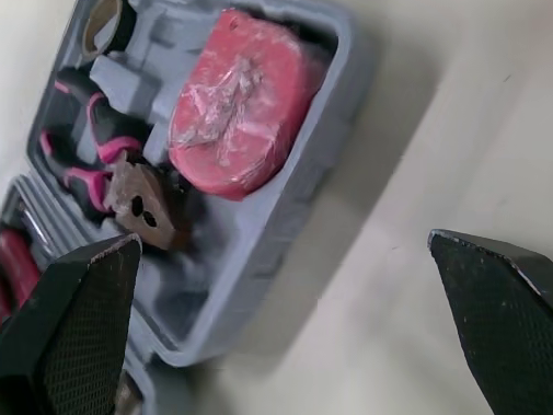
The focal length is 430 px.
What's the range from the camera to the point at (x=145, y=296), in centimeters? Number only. 14.0
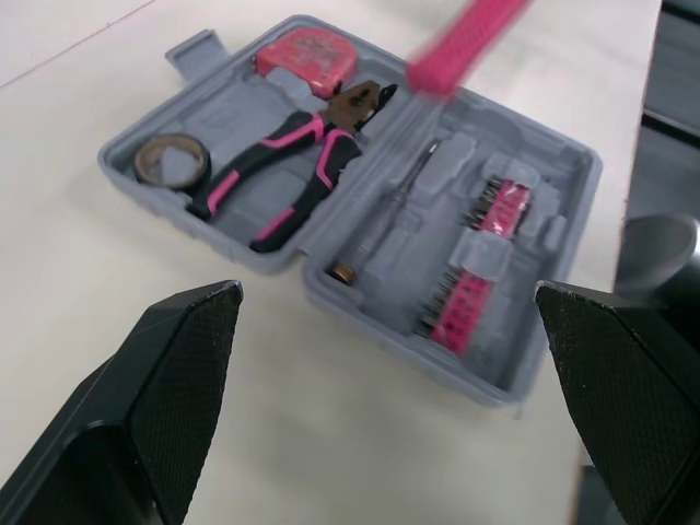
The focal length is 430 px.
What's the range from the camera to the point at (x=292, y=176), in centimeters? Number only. 24.4
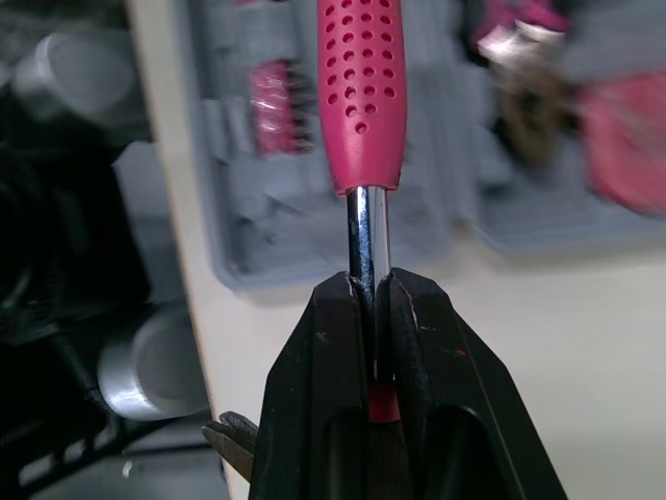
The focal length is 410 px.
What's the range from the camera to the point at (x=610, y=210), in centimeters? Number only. 16.4
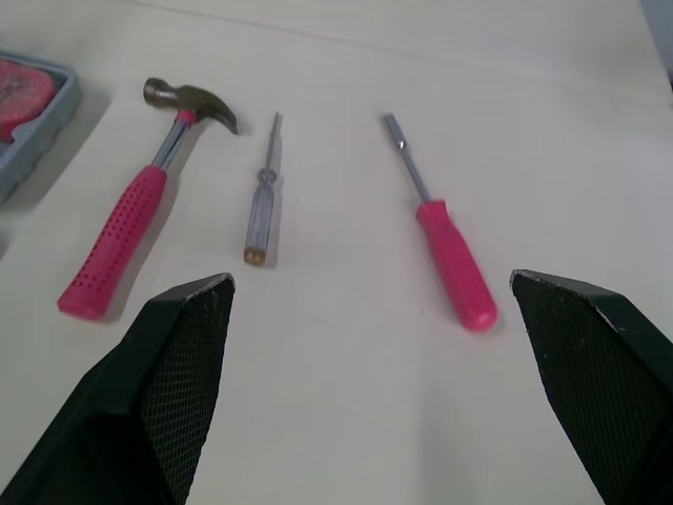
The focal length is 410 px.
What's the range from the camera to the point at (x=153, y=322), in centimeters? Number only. 6.8
